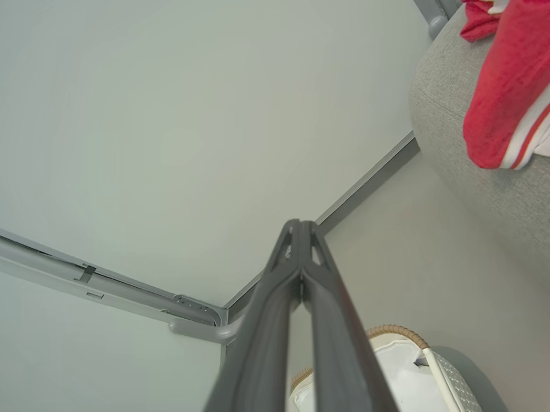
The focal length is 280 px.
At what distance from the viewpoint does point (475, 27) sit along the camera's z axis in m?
0.22

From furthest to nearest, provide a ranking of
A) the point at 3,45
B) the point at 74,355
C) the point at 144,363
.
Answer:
the point at 144,363 > the point at 74,355 > the point at 3,45

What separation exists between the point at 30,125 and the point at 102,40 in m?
0.23

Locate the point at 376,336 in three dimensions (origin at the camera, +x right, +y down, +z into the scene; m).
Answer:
(0.145, 0.187, 0.392)

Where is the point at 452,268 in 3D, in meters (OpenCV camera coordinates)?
(0.322, 0.115, 0.489)

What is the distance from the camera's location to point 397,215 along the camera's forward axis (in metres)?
0.65

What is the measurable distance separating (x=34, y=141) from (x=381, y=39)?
28.13 inches

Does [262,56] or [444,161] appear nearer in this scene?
[444,161]

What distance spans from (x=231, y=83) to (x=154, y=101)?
0.15 meters

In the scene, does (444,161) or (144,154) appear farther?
(144,154)

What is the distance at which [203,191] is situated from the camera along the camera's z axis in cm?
68.2

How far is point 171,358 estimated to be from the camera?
2.325ft

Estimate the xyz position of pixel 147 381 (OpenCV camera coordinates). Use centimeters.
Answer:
(-28.8, 39.9, 63.9)

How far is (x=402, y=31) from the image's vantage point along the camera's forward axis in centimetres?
51.6

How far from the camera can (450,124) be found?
25.4 cm

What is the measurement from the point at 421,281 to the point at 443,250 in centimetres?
7.3

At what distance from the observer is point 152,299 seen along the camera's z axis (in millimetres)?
834

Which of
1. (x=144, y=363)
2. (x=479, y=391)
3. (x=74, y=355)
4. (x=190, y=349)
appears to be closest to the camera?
(x=479, y=391)

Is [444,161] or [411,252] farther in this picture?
[411,252]

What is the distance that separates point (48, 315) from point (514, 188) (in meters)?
0.81

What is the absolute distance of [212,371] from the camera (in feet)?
2.49

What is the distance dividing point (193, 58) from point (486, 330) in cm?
67.2

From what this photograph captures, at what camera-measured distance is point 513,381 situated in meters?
0.35
